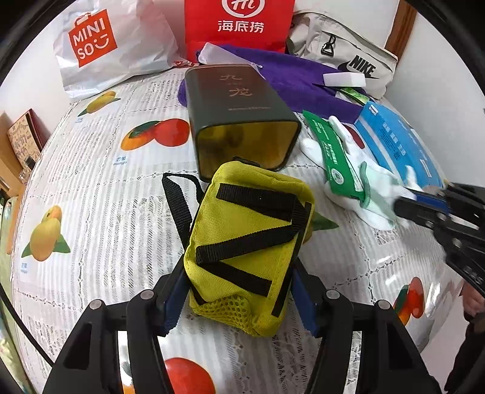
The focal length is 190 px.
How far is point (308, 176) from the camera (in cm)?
17.4
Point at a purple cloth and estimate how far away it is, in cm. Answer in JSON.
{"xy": [292, 75], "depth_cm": 29.1}
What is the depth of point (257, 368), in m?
0.093
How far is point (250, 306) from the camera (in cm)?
9.3
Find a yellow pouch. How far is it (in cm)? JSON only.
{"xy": [251, 220], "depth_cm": 11.1}
